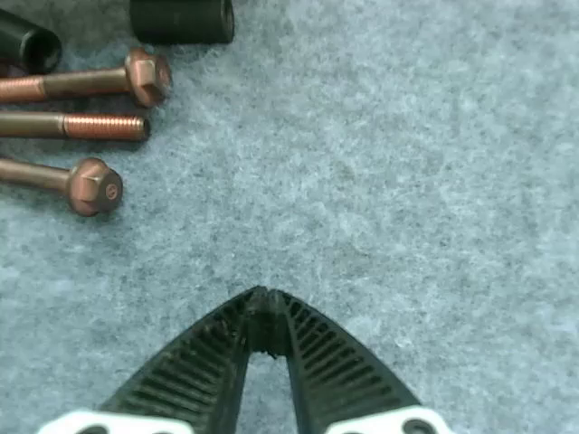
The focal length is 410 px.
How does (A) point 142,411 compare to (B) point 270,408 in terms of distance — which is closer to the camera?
(A) point 142,411

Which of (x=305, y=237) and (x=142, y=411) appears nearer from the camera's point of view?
(x=142, y=411)

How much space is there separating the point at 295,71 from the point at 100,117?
7.2 cm

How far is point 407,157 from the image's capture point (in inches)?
5.69

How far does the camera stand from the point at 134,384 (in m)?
0.08

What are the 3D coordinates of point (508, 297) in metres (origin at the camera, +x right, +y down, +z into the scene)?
(0.069, 0.026, 0.135)

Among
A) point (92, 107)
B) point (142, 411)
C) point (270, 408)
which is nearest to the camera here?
point (142, 411)

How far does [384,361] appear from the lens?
0.442ft

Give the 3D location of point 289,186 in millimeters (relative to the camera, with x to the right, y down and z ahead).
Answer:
(-4, -11, 145)

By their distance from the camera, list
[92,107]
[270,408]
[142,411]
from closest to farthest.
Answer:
[142,411] < [270,408] < [92,107]

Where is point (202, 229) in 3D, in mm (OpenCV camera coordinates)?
(-35, 4, 145)

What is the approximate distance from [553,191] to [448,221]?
37mm

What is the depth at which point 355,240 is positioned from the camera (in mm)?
141

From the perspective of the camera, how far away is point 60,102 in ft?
0.52

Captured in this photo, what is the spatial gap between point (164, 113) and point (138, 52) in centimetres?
2.2

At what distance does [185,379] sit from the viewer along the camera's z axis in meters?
0.09

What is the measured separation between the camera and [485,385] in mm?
131

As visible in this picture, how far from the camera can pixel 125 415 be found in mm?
76

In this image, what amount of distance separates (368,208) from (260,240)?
0.130 ft

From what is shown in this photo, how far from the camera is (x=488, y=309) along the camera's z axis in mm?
135

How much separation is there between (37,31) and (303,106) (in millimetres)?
101
